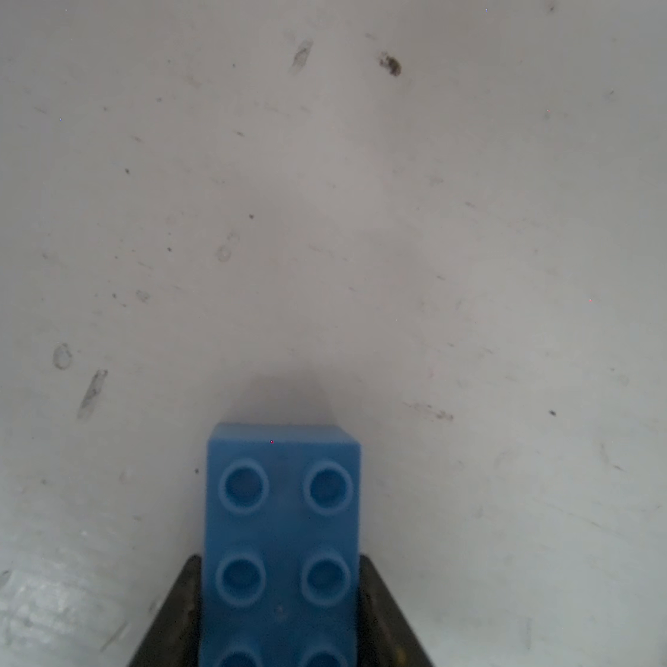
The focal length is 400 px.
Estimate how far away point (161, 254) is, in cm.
9.7
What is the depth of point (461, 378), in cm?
10.3
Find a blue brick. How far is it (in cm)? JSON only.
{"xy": [284, 473], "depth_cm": 8.0}
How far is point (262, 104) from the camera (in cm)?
10.0
